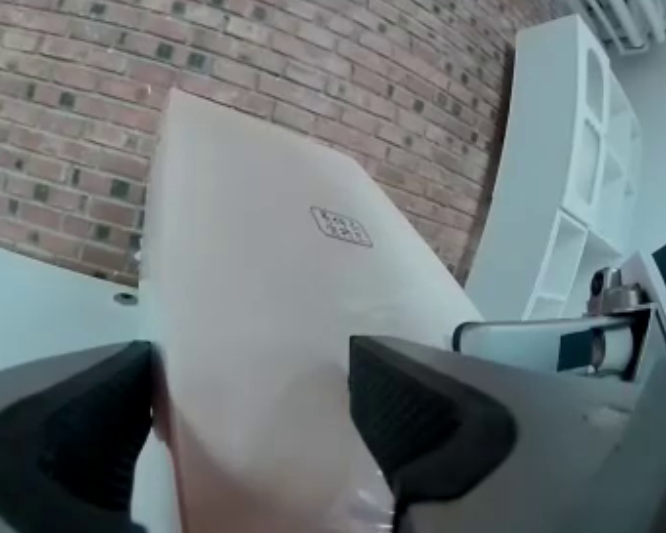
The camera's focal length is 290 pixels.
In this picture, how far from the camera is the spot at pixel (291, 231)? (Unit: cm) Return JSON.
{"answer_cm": 12.8}

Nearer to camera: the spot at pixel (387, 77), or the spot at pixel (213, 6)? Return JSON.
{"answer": "spot at pixel (213, 6)"}

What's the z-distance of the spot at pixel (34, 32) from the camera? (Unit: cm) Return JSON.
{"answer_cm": 30.0}

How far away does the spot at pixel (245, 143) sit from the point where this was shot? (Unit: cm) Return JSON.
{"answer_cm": 14.0}

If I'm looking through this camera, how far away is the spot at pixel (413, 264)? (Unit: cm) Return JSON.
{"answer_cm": 17.4}

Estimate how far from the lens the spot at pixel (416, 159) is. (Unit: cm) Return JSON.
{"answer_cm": 88.4}

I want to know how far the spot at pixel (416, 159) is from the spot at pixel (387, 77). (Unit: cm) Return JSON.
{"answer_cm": 26.2}

